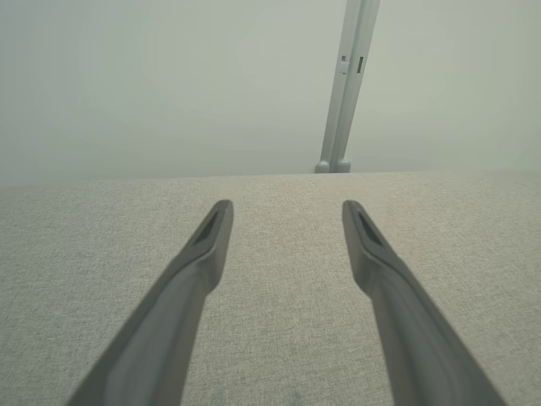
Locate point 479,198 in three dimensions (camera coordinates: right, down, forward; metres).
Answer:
(0.303, -0.006, 0.380)

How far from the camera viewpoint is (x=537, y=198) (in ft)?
1.308

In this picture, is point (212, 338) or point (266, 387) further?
point (212, 338)

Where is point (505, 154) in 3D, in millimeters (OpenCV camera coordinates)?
(754, -156, 831)

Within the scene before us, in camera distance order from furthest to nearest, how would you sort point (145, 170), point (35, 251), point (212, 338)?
1. point (145, 170)
2. point (35, 251)
3. point (212, 338)

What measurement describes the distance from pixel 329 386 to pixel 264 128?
0.567 meters

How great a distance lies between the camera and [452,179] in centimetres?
43.8

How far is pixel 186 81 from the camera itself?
0.570 metres

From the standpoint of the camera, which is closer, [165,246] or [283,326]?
[283,326]

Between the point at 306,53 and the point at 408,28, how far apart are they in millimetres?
241

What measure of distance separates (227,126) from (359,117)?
0.330 metres

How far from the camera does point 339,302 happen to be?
0.736ft

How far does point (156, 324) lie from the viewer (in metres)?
0.062

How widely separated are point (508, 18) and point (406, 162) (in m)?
0.413

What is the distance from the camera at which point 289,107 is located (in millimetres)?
637

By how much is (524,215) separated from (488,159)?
61.5 centimetres

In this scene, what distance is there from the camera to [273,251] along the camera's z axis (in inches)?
10.54

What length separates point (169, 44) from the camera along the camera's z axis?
0.527 m

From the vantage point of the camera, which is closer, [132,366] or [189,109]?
[132,366]

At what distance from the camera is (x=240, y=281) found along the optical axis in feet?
0.779

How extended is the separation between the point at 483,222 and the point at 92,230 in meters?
0.444

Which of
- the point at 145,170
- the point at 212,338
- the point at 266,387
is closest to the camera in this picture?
the point at 266,387

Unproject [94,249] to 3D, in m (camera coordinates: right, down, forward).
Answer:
(-0.164, 0.043, 0.262)
